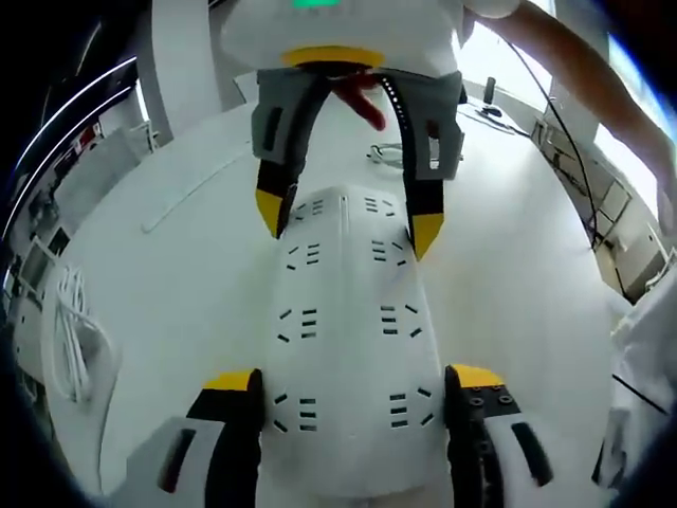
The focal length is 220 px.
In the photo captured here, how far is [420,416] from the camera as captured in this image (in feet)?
0.257

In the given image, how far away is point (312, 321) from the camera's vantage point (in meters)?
0.108

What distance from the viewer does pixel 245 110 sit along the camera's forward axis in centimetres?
59.8

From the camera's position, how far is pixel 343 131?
0.346 m

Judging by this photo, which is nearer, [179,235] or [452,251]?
[452,251]

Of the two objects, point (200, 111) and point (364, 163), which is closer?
point (364, 163)

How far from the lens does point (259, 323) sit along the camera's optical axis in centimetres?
13.9

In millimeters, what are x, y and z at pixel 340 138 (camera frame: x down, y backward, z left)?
(-212, -325, 16)

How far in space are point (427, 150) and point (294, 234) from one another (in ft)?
0.333

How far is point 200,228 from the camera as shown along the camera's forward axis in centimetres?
20.1

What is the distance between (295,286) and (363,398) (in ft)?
0.234

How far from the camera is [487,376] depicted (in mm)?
82

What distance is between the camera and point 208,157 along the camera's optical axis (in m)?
0.330

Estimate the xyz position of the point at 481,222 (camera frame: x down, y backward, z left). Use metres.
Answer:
(-0.045, -0.196, -0.135)

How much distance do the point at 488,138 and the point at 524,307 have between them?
0.456 meters

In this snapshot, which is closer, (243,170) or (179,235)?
(179,235)

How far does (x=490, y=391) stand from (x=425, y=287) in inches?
3.59

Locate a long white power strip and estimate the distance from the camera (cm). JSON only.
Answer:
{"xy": [349, 318], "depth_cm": 10.8}

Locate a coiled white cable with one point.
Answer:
(74, 328)
